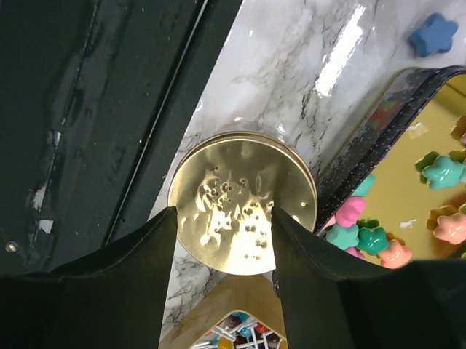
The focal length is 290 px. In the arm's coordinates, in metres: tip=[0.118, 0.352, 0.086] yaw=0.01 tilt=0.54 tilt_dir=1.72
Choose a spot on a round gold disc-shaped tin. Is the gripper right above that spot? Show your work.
Round gold disc-shaped tin: pixel (228, 182)
Where the gripper would land: (224, 207)
Gap right in the picture ≈ 0.002 m
Gap up in the picture ≈ 0.015 m
Picture right, in the arm's axes = (cos(yaw), sin(yaw)) = (cos(0.01), sin(0.01)) = (1.000, 0.010)
Picture up, in the arm's axes = (-sin(yaw), cos(yaw)) = (-0.010, 1.000)
Move = gap right × picture right + gap up × picture up = 0.002 × (1.000, 0.010) + 0.015 × (-0.010, 1.000) = (0.002, 0.015) m
Goal = tip + move = (0.118, 0.352) + (0.002, 0.015) = (0.120, 0.367) m
Distance to move = √(0.002² + 0.015²) = 0.015 m
Lined up (within 0.02 m)? 0.015 < 0.02, so yes
